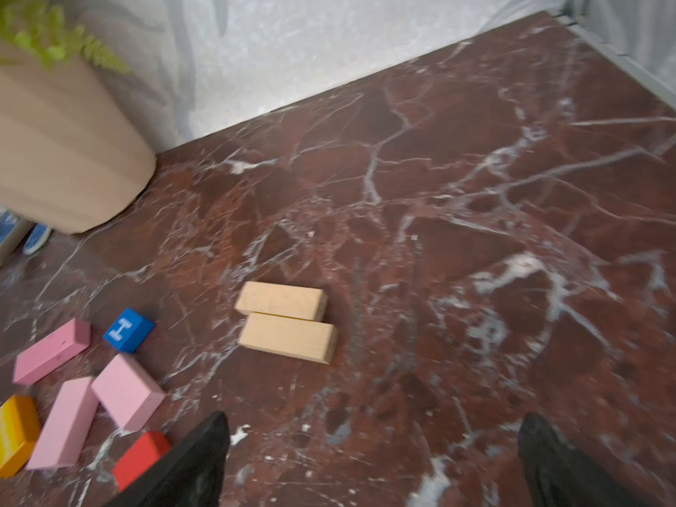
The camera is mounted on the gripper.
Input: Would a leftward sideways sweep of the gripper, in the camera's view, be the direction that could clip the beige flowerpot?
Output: Yes.
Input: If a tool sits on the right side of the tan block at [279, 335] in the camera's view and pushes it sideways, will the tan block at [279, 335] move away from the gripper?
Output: Yes.
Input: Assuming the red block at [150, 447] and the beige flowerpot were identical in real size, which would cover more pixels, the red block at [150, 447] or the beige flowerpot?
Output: The red block.
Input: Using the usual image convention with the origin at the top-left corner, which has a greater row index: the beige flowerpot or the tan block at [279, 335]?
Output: The tan block.
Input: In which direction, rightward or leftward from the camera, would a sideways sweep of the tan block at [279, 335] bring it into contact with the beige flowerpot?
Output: Leftward.
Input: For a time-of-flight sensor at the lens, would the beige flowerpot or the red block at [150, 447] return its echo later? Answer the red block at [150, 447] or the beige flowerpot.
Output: The beige flowerpot.
